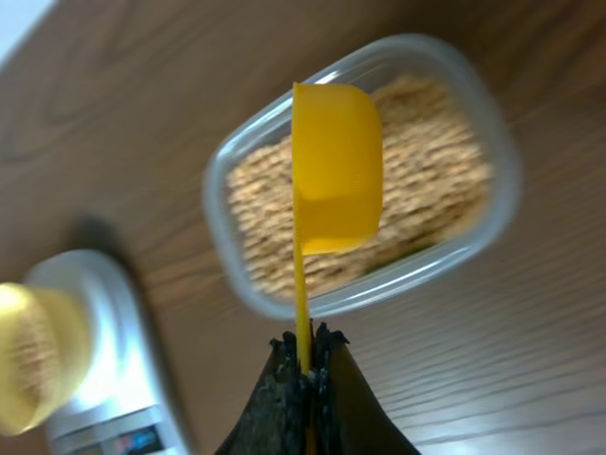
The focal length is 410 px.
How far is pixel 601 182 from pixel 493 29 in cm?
10.9

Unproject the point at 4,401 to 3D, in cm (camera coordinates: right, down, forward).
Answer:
(-25.5, 14.8, 34.4)

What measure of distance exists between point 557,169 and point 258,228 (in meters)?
0.175

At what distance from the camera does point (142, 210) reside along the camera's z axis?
0.374m

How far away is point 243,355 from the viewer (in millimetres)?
327

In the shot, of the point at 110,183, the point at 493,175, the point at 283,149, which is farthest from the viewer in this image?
the point at 110,183

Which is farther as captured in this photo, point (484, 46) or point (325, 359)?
point (484, 46)

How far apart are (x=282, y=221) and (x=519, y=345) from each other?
0.158 m

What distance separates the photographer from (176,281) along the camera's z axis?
35.6 cm

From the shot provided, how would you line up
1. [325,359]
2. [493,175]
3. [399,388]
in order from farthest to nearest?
1. [399,388]
2. [493,175]
3. [325,359]

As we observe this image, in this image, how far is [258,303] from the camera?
0.234 m

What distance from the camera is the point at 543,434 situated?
236 millimetres

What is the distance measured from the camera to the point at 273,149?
0.808 feet

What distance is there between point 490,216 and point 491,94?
10.3cm

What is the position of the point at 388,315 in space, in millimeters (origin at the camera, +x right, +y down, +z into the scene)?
(57, 59, 276)

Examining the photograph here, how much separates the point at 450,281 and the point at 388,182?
0.079m

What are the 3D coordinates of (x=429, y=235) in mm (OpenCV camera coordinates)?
(67, 4, 218)

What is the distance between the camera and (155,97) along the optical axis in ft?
1.200

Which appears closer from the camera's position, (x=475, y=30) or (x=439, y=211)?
(x=439, y=211)

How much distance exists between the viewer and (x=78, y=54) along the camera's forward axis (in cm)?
41.2

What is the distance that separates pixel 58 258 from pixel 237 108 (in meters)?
0.217

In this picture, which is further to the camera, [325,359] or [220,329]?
[220,329]

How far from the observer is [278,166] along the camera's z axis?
0.247 metres
